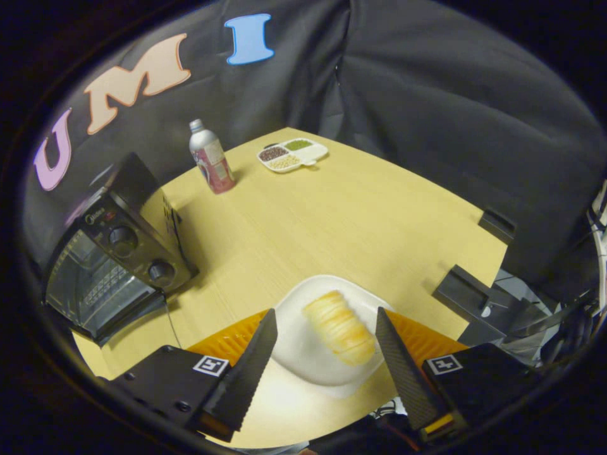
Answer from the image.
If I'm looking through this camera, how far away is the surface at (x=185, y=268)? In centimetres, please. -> 25.6 centimetres.
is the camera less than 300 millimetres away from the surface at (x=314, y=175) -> Nope.
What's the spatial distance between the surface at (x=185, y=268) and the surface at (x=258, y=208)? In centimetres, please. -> 18.8 centimetres.
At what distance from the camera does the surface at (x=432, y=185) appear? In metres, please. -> 0.353 metres.
